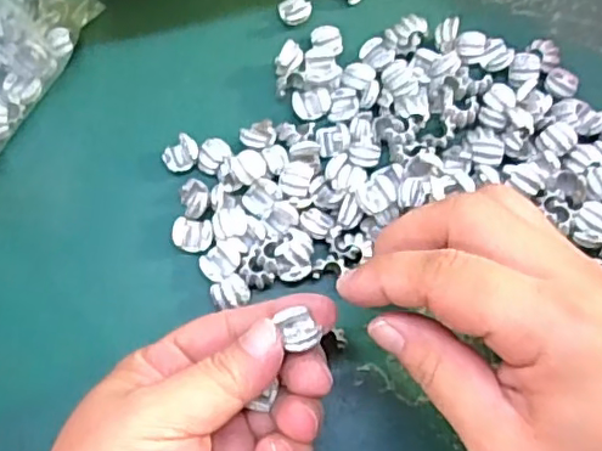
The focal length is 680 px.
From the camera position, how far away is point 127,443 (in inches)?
7.96

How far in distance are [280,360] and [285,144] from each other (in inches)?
4.64

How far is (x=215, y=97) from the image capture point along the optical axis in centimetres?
32.7

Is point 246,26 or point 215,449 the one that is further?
point 246,26

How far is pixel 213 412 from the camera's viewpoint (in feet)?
0.708

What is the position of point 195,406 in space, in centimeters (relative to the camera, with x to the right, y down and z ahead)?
(-3.4, 5.8, 21.3)

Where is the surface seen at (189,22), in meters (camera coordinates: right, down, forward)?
(-0.058, -0.104, 0.345)

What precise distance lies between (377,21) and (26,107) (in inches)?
6.98

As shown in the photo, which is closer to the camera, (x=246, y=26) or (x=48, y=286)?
(x=48, y=286)

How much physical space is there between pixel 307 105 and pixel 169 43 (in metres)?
0.081

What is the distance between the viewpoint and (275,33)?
340 millimetres

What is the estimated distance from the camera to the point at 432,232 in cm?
22.1

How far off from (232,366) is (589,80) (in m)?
0.230

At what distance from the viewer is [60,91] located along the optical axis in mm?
325

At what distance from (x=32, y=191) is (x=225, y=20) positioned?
129 mm

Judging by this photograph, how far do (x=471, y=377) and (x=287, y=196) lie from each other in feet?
0.399

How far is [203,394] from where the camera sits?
0.216m

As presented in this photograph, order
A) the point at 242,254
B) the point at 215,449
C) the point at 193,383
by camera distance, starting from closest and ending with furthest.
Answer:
the point at 193,383
the point at 215,449
the point at 242,254

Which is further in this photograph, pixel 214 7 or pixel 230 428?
pixel 214 7

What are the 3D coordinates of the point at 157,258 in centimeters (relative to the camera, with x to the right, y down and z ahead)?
(-6.5, 1.5, 29.9)

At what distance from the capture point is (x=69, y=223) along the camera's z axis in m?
0.304

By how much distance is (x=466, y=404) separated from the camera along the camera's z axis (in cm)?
21.0

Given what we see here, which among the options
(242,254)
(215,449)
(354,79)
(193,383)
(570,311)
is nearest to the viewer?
(570,311)
